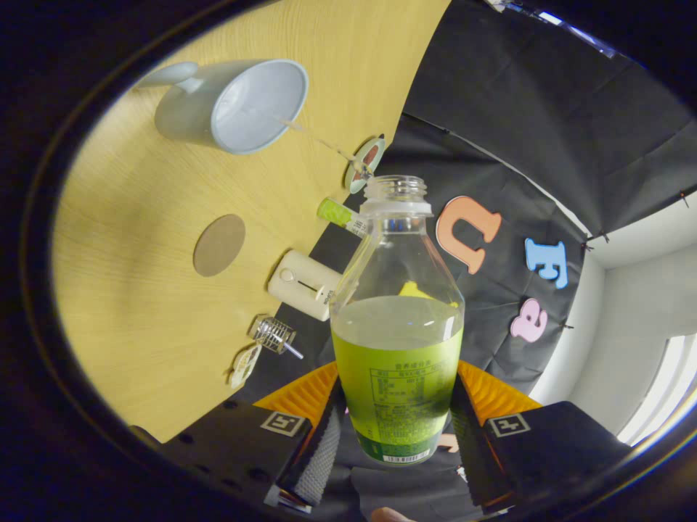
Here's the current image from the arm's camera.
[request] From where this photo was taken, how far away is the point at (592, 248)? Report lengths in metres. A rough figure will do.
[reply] 0.92 m
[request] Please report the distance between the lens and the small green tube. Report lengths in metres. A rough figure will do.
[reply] 0.57 m
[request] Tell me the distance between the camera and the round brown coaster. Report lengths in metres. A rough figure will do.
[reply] 0.29 m
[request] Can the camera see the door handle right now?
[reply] no
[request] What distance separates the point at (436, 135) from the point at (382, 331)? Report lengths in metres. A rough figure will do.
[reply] 1.11 m
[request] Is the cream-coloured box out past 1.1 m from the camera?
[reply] no
